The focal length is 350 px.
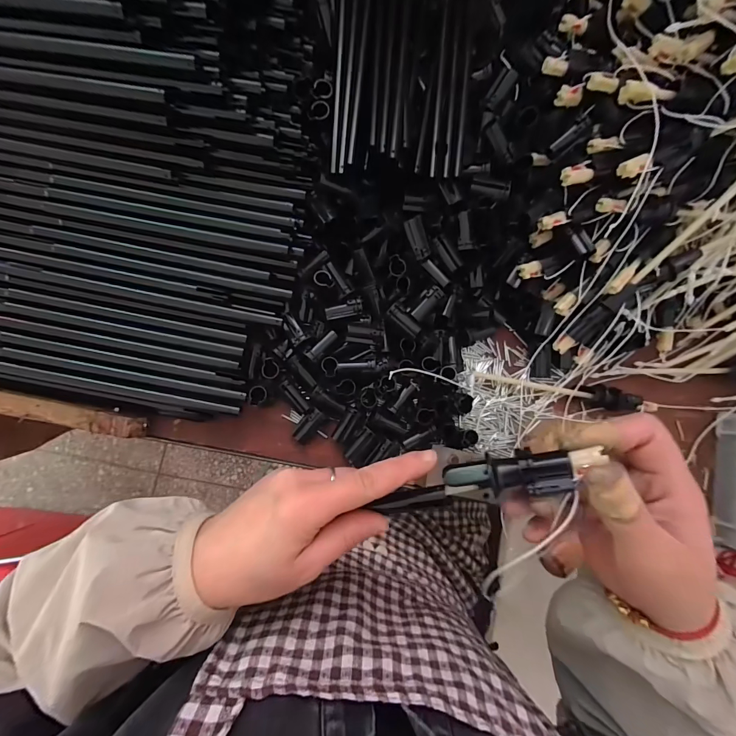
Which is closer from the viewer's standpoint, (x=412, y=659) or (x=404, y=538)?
(x=412, y=659)

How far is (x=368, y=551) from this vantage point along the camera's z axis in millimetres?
345

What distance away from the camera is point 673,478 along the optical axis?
17.7cm

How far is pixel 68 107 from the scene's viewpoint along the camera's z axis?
267 mm

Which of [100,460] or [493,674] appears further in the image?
[100,460]

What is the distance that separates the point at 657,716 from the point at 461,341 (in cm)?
28.8

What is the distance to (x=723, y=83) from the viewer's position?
10.63 inches

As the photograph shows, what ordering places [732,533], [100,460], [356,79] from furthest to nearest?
[100,460] > [732,533] > [356,79]

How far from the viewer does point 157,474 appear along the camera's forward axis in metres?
1.004

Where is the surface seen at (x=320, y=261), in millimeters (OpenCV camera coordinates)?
(-45, -100, 330)

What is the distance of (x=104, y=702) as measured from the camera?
0.210 meters

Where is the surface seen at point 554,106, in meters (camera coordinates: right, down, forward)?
(0.171, -0.240, 0.321)

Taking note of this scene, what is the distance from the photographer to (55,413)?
0.965 feet

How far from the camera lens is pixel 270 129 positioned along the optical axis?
11.01 inches

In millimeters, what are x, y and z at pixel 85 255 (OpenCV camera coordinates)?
(-249, -100, 310)

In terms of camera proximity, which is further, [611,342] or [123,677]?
[611,342]

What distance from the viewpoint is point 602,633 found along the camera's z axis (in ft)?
0.685

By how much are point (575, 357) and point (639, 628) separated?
0.237m

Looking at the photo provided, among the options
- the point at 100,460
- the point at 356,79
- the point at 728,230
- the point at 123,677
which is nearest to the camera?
the point at 123,677

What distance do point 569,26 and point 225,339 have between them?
412 millimetres

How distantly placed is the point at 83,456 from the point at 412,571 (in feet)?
3.497

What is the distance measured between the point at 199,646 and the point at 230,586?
0.052 meters

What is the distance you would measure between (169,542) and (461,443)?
0.769 ft
